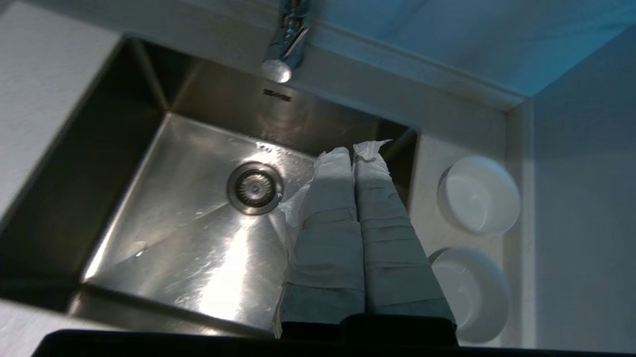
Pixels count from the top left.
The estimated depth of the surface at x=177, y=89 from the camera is 626mm.
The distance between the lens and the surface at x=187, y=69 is 568mm.
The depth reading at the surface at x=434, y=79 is 565mm.
